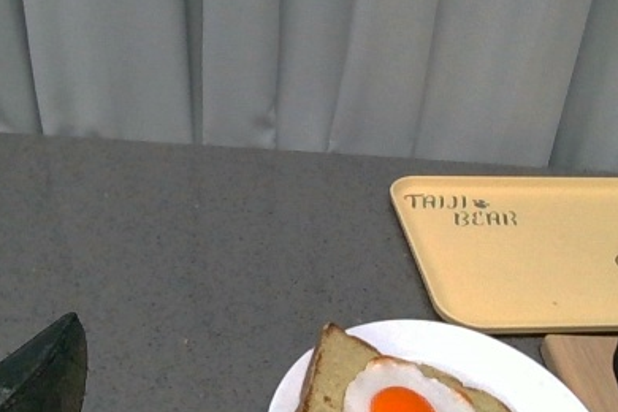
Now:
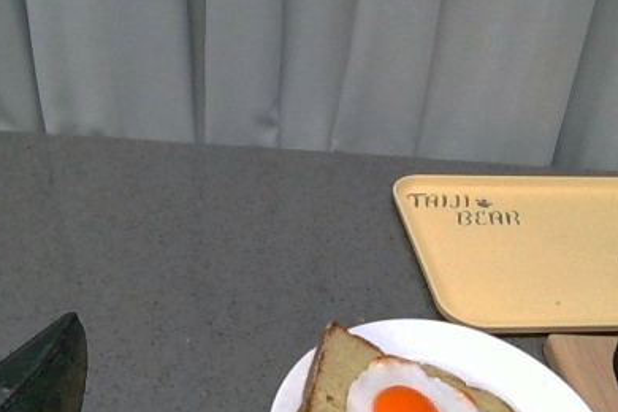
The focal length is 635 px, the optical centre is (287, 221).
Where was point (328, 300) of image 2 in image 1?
[326, 301]
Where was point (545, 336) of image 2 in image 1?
[542, 337]
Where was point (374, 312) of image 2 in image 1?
[372, 313]
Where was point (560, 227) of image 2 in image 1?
[557, 227]
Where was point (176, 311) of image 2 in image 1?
[174, 312]
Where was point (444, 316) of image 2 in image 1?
[441, 316]
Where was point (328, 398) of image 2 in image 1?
[326, 399]
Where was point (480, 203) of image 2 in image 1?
[478, 204]
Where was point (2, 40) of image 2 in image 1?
out of view
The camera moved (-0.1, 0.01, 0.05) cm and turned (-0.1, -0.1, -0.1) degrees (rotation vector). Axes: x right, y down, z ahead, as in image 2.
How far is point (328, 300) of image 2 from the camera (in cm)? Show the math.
Same point in image 1: (326, 301)
Lens distortion: small
Without the rotation = (326, 301) rotated by (0.1, 0.1, 0.1) degrees = (327, 300)
Shift in x = 327 - 328 = -1 px, too small to triangulate
Depth ≈ 51.2 cm
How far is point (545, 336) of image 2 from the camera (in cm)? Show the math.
Same point in image 1: (542, 337)
Lens distortion: small
Without the rotation = (542, 337) rotated by (0.1, 0.1, 0.1) degrees = (543, 336)
Shift in x = 543 - 545 = -2 px, too small to triangulate
Depth ≈ 49.4 cm
